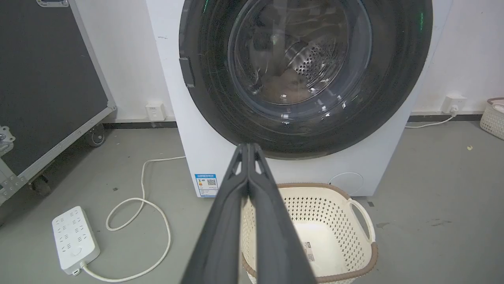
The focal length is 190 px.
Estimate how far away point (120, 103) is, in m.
1.111
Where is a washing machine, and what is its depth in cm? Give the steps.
Pixel: (294, 73)
Opposite edges: (170, 98), (415, 98)
Size in pixels = 415 - 170 = 245 px
Physical size ≈ 60.1 cm
Depth = focal length × physical size / size in pixels = 190 × 60.1 / 245 = 46.6 cm
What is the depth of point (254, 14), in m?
0.393
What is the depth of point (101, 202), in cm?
72.6
